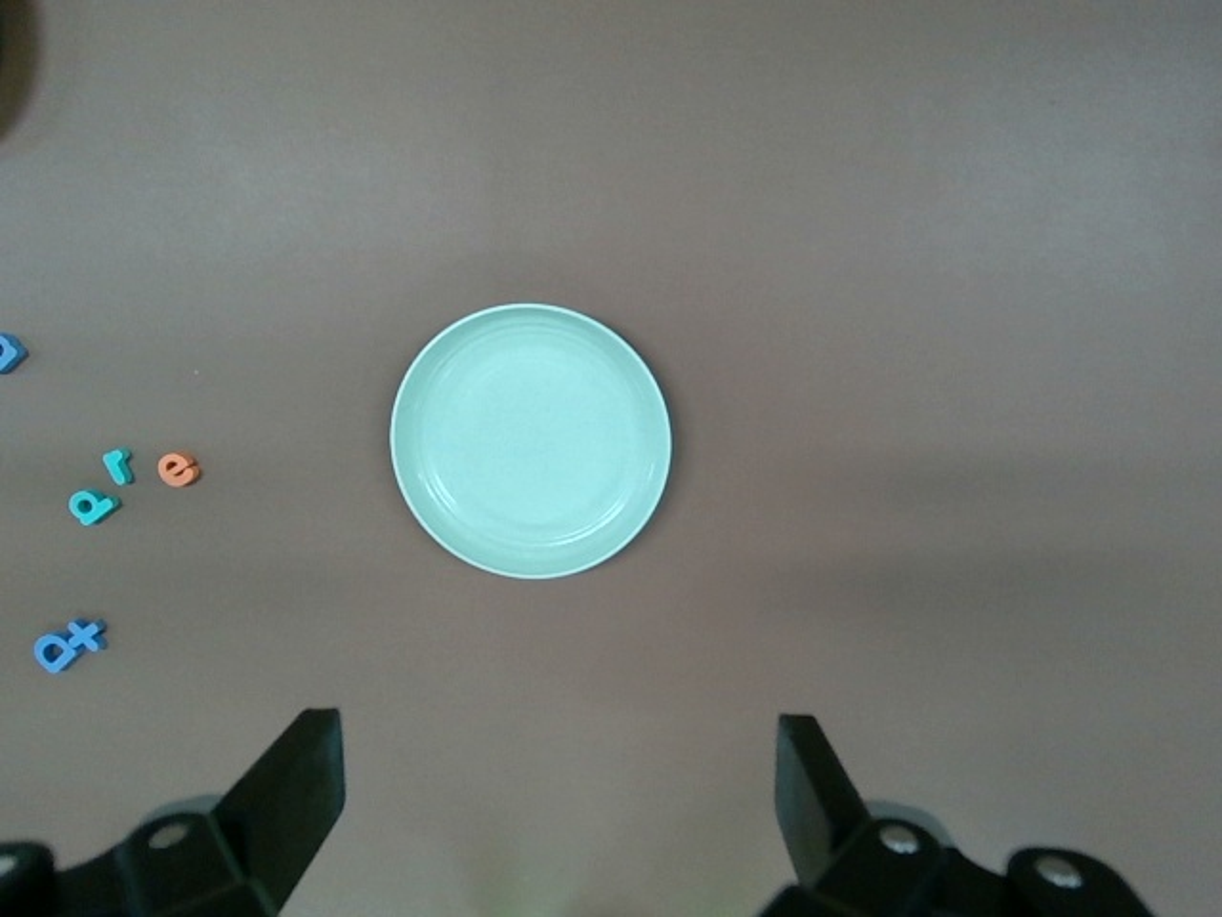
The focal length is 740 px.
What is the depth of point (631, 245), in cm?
51.3
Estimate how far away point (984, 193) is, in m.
0.498
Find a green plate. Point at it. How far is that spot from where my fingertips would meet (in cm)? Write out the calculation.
Where the fingertips would meet: pixel (567, 730), depth ≈ 16.4 cm
Green plate: pixel (527, 419), depth ≈ 53.8 cm
Ahead = object depth - fingertip depth = 53.8 - 16.4 = 37.4 cm
Right of the fingertips ≈ -5.3 cm
Down from the fingertips ≈ -9.0 cm
Distance = sqrt(ahead^2 + right^2 + down^2) = sqrt(37.4^2 + (-5.3)^2 + (-9.0)^2) = 38.8 cm
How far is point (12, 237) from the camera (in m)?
0.528
